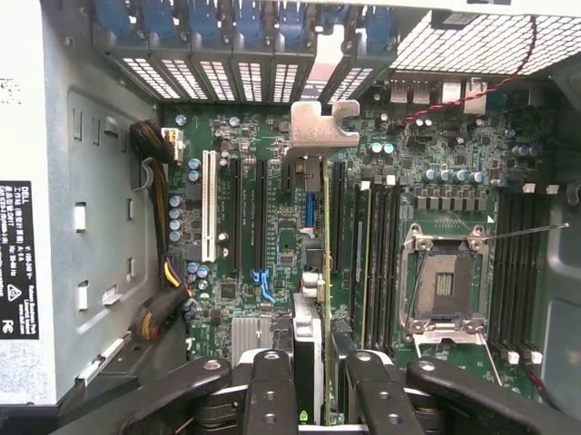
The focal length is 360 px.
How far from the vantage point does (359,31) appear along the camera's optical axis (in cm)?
17.6

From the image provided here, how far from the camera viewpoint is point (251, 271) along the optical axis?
293mm

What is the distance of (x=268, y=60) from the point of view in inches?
7.28

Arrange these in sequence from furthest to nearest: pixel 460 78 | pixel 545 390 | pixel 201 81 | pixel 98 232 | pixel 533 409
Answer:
pixel 545 390, pixel 460 78, pixel 201 81, pixel 98 232, pixel 533 409

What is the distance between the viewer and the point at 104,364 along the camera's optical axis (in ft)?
0.61

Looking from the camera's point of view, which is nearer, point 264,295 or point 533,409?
point 533,409

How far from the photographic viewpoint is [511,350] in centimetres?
30.1

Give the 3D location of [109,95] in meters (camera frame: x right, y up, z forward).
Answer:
(-0.099, 0.069, 0.194)

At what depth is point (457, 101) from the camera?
0.867 feet

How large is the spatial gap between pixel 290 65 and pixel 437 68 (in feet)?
0.39

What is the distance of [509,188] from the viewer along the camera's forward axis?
29.4cm

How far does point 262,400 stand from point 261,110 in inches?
9.47

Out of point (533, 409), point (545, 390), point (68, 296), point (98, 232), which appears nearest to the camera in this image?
point (533, 409)

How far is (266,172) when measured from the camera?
285 mm

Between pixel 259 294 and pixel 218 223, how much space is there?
67mm

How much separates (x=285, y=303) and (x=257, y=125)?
5.79 inches

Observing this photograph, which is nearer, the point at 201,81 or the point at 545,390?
the point at 201,81

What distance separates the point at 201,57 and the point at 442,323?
0.27 meters

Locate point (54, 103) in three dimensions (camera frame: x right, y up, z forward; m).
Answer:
(-0.096, 0.049, 0.145)

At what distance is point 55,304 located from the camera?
14.8 cm

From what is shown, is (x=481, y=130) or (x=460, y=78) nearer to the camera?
(x=460, y=78)

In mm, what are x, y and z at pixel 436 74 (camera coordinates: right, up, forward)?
(106, 107, 257)

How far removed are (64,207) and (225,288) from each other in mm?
158
